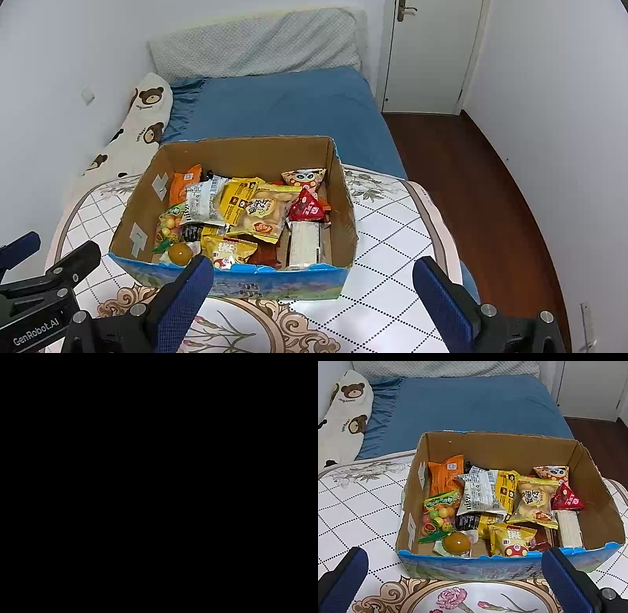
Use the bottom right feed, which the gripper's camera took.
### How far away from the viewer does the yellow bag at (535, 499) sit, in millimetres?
It's about 364 millimetres away.

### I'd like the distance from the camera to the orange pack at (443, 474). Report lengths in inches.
Close to 15.5 inches.

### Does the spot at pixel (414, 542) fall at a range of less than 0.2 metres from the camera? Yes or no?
no

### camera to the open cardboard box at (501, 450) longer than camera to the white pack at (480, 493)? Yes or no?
yes

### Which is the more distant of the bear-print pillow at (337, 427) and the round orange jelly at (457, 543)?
I'd go with the bear-print pillow.

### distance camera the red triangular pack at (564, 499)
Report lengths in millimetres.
It's roughly 376 millimetres from the lens.

